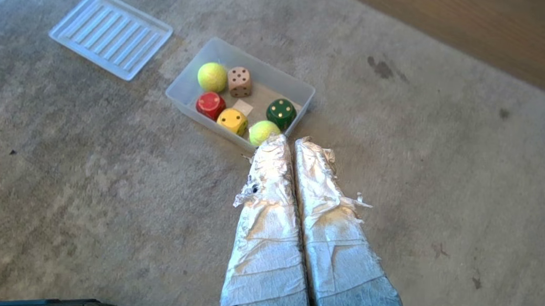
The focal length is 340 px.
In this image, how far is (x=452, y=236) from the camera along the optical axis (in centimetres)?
66.3

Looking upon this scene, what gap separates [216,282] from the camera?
24.40 inches

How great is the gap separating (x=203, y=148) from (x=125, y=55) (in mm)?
327

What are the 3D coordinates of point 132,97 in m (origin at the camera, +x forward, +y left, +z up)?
(0.780, 0.327, 0.129)

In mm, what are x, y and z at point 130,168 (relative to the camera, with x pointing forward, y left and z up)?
(711, 306, -33)

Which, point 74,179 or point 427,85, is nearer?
point 74,179

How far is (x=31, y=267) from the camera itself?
629 millimetres

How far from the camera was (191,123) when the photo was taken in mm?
755

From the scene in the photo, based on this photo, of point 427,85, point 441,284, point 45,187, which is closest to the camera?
point 441,284

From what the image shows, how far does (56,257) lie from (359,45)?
0.82 meters

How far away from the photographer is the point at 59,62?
0.82 meters

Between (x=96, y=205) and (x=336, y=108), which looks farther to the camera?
(x=336, y=108)

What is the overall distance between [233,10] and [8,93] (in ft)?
1.91

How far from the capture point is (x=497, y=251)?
2.157 ft

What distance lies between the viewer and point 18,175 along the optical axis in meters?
0.70

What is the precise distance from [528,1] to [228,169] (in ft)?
2.94

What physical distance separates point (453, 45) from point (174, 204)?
0.76 m

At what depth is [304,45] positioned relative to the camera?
2.762 ft

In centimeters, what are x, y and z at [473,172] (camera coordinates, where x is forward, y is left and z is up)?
(71.7, -42.0, -4.3)

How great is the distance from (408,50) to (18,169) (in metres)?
0.94

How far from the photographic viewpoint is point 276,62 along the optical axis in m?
0.82

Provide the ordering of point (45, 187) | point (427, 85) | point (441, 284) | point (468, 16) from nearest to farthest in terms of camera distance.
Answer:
1. point (441, 284)
2. point (45, 187)
3. point (427, 85)
4. point (468, 16)

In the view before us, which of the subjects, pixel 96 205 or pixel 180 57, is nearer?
pixel 96 205
